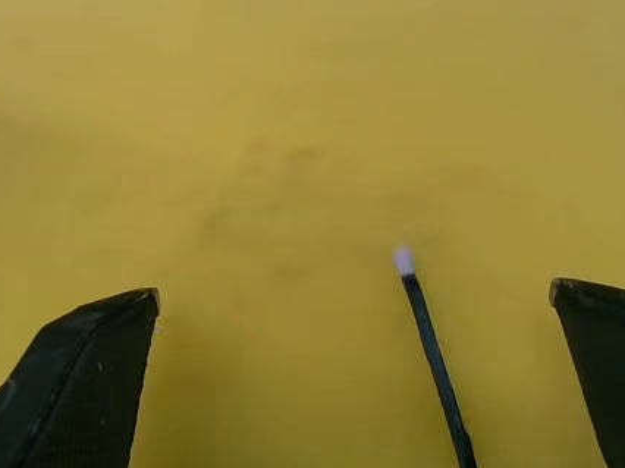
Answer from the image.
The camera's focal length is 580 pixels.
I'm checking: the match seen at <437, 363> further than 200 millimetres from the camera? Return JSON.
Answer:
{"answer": false}
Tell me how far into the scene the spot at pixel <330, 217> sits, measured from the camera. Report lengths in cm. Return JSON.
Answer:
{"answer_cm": 13.8}
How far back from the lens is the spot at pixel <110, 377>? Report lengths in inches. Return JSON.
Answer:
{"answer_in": 3.1}
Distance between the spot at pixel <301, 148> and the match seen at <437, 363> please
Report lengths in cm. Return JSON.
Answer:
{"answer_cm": 6.8}
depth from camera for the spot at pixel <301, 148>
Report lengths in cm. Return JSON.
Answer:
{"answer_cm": 15.2}
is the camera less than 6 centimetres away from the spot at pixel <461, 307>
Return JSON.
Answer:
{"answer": false}
